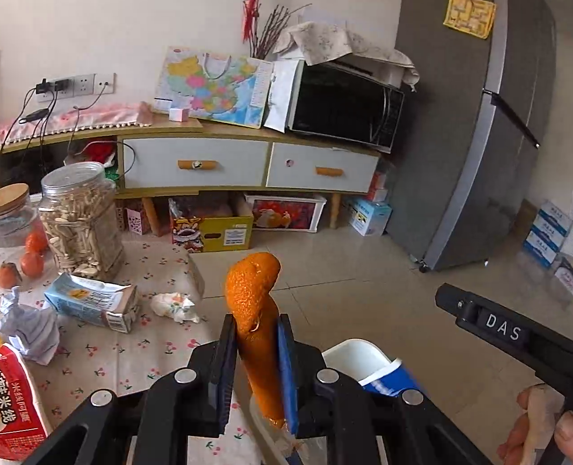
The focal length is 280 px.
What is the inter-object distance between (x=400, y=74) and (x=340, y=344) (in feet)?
3.261

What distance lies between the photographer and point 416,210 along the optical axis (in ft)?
3.738

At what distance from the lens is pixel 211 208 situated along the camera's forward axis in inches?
40.54

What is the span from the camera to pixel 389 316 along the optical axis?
85.0 centimetres

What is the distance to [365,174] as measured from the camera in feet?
3.693

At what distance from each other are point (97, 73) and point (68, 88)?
13.5 cm

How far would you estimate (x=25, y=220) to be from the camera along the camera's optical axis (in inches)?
9.78

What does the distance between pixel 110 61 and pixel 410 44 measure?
4.290 feet

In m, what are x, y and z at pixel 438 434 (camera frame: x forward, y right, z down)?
(0.048, 0.041, 0.049)

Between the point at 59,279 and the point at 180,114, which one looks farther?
the point at 180,114

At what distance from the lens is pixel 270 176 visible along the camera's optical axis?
0.971 metres

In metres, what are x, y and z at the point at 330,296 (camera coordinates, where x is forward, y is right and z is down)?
(0.878, 0.145, 0.205)

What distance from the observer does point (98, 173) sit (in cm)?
26.6

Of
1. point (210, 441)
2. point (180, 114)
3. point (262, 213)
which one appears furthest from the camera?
point (262, 213)

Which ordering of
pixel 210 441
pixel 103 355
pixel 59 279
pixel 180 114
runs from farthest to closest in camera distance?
pixel 180 114 → pixel 59 279 → pixel 103 355 → pixel 210 441

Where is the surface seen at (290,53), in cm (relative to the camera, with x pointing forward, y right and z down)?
(82.9, 3.2, -63.3)

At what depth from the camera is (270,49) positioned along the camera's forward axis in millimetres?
918

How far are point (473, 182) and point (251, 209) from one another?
885mm

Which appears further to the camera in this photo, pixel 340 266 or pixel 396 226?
pixel 396 226

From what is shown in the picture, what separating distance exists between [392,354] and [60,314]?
793 mm

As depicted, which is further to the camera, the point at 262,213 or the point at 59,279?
the point at 262,213

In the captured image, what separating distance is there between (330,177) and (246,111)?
41.0 centimetres

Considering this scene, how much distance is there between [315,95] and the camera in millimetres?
822
